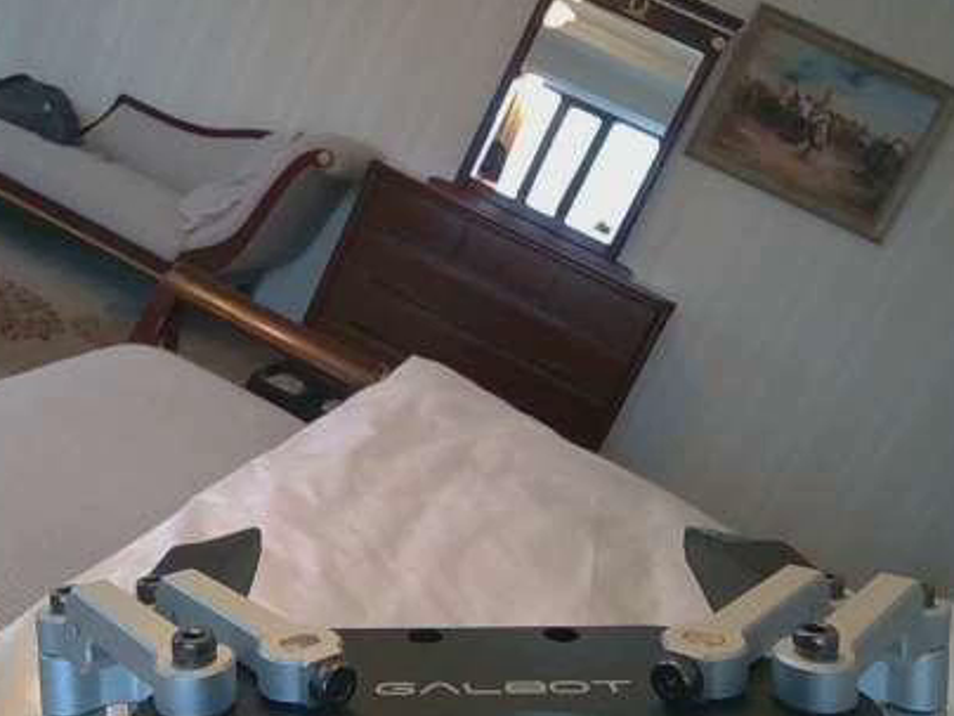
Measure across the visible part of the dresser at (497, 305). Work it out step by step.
True size ≈ 113.0 cm
Opposite edges: (342, 238), (641, 368)
Apparent size = √((641 - 342)² + (368 - 238)²) = 326 px
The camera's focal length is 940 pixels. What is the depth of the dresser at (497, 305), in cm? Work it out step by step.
Depth = focal length · true size / apparent size = 940 · 113.0 / 326 = 325.8 cm
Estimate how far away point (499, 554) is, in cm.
109.2
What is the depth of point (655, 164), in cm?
350.3
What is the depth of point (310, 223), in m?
3.444
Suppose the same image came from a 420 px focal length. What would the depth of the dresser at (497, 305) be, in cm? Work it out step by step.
Depth = focal length · true size / apparent size = 420 · 113.0 / 326 = 145.6 cm
